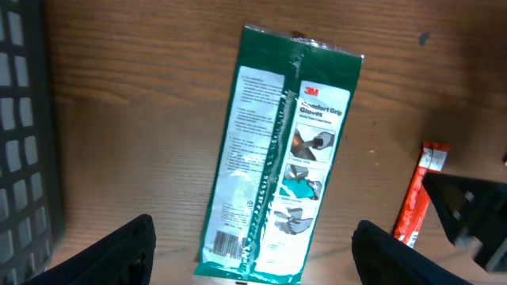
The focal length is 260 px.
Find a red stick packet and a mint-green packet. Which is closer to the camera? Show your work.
Red stick packet: at (433, 153), depth ~ 32.1 cm
Mint-green packet: at (296, 74), depth ~ 28.6 cm
Depths: 28.6 < 32.1
Closer to the camera: mint-green packet
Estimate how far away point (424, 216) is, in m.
0.340
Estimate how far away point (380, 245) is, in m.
0.076
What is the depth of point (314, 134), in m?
0.293
